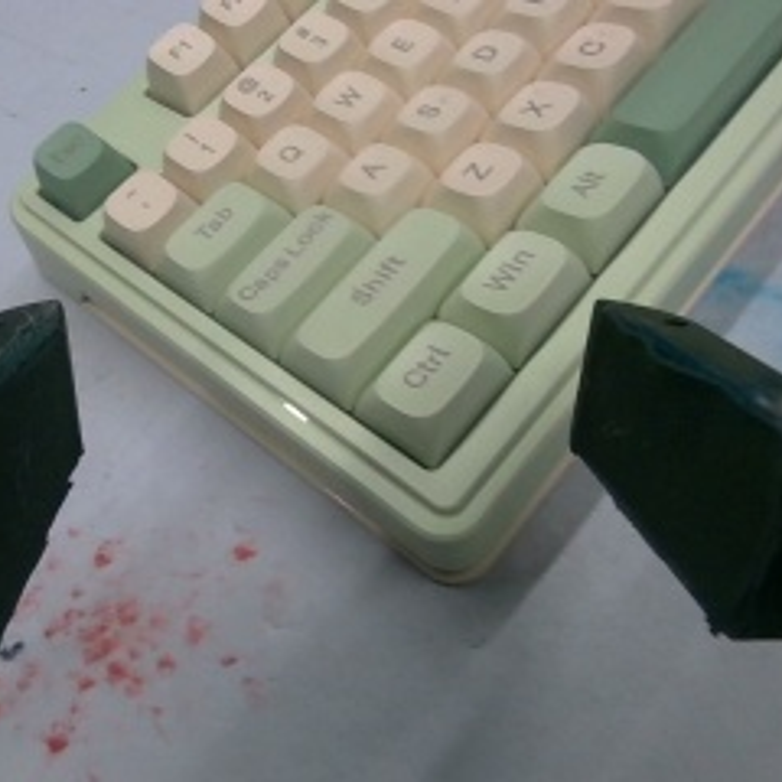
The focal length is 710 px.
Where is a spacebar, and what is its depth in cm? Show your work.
Position in the image: (689, 89)
Edge pixels: (675, 40), (745, 99)
Size in the image = √((745 − 675)² + (99 − 40)²) = 92 px
Real size ≈ 1.8 cm
Depth = focal length × real size / size in the image = 710 × 1.8 / 92 = 13.9 cm
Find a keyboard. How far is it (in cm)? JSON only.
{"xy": [369, 184], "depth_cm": 14.1}
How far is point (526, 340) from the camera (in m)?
0.120
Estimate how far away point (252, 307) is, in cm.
13.3
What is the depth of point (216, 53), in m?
0.170
